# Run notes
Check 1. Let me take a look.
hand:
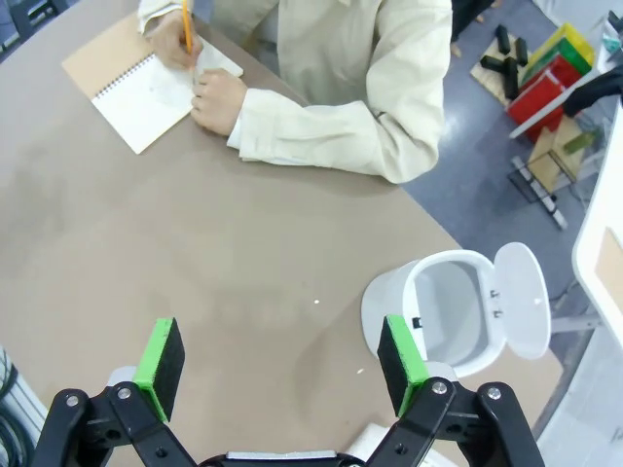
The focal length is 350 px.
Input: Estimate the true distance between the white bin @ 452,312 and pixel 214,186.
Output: 36 centimeters
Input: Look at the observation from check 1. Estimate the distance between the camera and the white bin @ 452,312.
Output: 43 centimeters
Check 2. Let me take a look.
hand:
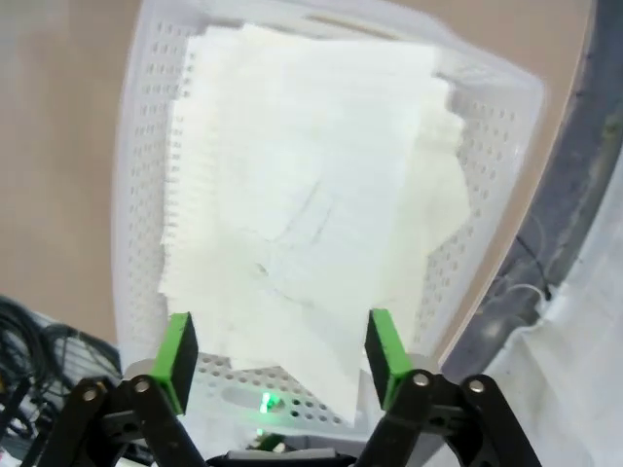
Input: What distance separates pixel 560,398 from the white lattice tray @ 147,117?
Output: 141 centimeters
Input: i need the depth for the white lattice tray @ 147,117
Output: 18 centimeters
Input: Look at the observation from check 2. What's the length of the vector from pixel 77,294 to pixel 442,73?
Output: 37 centimeters
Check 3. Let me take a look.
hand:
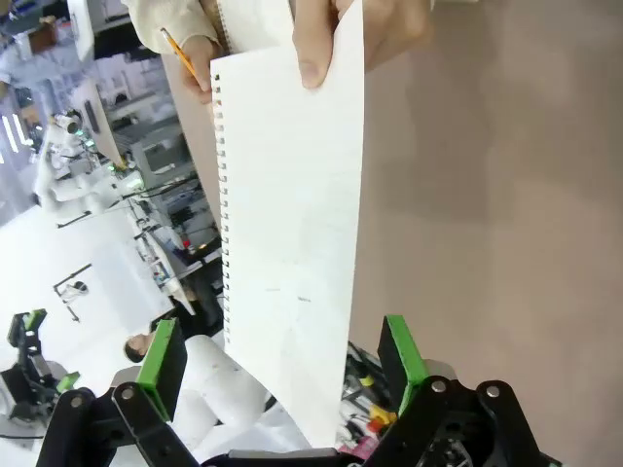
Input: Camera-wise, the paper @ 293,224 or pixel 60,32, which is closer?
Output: The paper @ 293,224
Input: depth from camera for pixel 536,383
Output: 31 centimeters
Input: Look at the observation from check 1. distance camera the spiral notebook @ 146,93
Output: 47 centimeters
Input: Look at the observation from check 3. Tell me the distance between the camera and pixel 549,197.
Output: 22 centimeters
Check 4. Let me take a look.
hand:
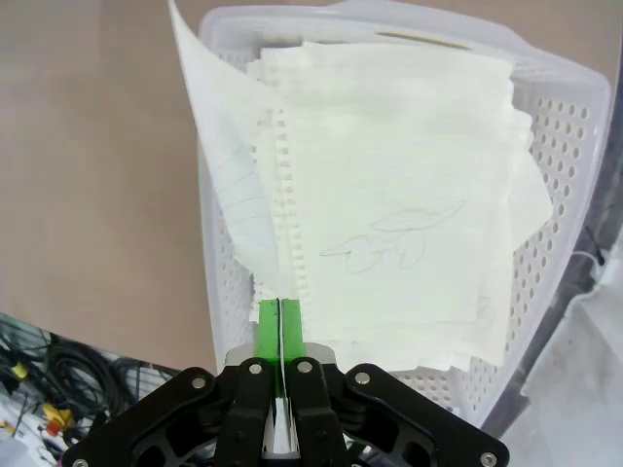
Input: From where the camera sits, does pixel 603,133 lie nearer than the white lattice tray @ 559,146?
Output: Yes
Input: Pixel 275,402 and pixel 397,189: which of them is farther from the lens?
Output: Pixel 397,189
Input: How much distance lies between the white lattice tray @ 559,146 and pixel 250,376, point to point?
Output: 21 centimeters
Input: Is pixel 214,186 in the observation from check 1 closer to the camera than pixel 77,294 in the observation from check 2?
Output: No
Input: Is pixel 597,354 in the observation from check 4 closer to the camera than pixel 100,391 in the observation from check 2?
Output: No
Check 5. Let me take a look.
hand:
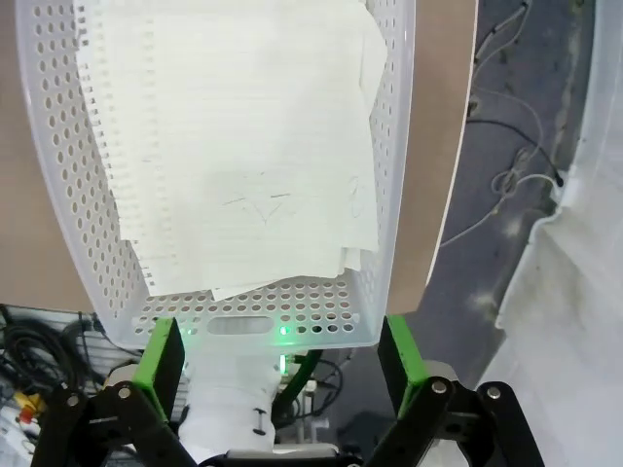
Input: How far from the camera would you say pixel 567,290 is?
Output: 109 centimeters
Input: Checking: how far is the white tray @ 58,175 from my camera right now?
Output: 18 centimeters
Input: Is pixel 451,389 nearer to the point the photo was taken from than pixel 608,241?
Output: Yes
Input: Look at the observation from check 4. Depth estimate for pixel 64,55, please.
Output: 21 centimeters
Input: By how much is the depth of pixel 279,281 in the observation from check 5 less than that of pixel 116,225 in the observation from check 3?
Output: 192 centimeters
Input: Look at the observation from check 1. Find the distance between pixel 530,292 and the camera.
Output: 27 centimeters
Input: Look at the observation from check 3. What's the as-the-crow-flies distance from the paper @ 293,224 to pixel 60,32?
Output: 211 centimeters
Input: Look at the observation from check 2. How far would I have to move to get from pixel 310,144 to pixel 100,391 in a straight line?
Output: 18 centimeters
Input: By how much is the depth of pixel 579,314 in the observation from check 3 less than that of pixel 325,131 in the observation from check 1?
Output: 20 centimeters
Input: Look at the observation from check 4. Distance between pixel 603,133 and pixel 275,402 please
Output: 21 centimeters
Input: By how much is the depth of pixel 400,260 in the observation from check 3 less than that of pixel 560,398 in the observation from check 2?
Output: 57 centimeters
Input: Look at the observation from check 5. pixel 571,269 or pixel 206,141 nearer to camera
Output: Pixel 206,141
